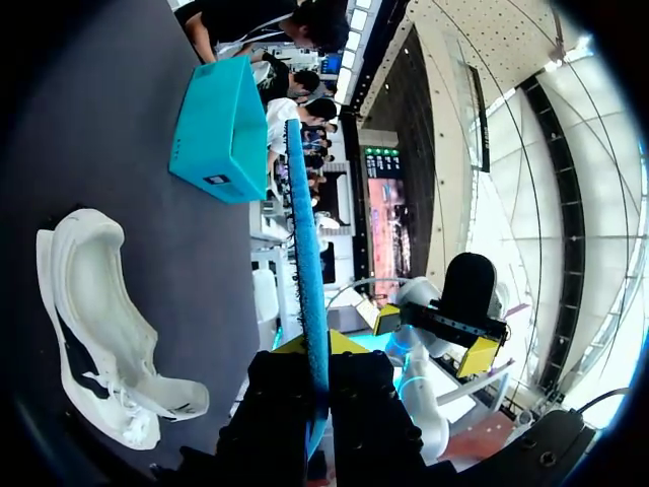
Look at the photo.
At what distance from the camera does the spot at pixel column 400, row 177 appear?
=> 711 cm
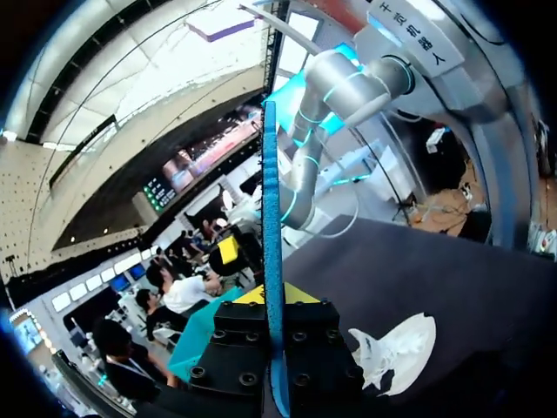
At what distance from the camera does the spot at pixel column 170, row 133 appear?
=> 493 cm
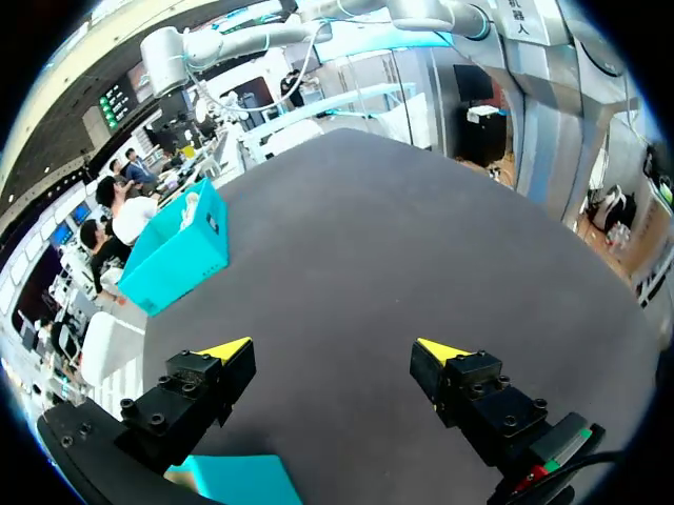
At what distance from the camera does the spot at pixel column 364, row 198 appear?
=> 50 cm
